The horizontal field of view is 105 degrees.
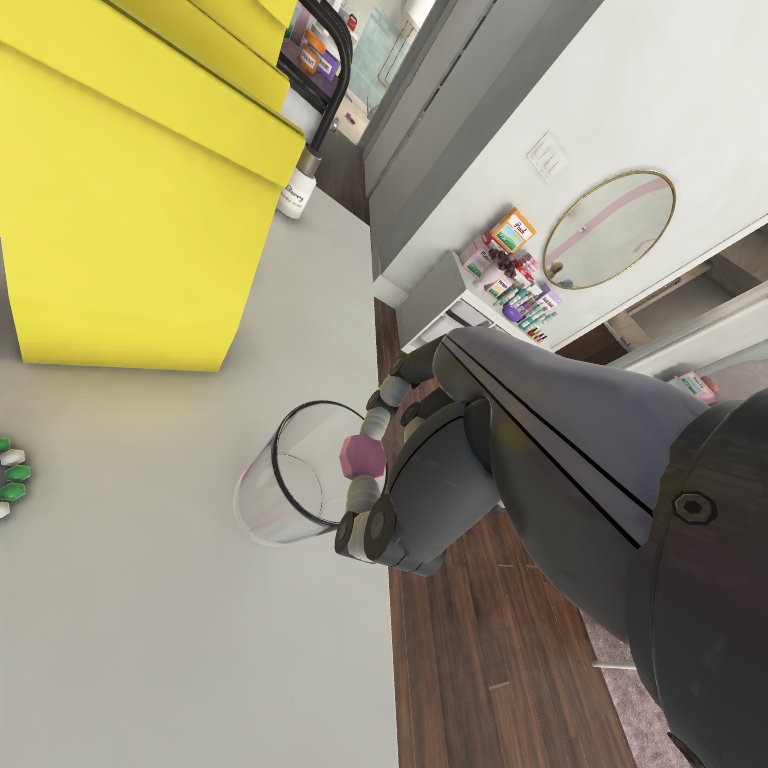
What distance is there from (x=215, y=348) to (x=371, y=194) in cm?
374.9

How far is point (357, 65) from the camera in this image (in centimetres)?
548.4

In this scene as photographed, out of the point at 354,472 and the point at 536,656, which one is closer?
the point at 354,472

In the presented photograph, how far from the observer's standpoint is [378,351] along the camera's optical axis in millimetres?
1756

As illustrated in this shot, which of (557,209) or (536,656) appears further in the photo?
(557,209)

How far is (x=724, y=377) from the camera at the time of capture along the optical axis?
2803 mm

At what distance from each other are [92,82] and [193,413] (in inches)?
7.32

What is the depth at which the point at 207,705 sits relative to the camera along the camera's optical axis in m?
0.157

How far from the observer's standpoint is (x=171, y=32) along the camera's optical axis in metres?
0.192

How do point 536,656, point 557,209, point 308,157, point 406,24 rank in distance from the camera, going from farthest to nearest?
point 406,24, point 557,209, point 536,656, point 308,157

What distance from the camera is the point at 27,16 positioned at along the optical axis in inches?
3.84

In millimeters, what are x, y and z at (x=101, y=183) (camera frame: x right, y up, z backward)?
(-134, 95, -139)

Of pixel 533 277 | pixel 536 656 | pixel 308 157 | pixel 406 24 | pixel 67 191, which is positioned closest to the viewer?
pixel 67 191

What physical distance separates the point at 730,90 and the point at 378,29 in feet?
21.127

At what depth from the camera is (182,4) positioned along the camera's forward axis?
0.184 metres

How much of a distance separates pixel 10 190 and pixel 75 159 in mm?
30

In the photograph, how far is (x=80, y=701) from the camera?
135 millimetres

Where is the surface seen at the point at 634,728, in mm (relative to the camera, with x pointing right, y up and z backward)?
(1202, -1653, -1406)

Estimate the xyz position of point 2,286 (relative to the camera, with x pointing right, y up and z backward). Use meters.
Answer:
(-0.258, 0.066, -0.198)

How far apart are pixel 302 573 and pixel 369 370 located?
24.3cm

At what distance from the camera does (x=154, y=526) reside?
0.596ft

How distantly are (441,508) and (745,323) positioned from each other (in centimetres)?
396.9
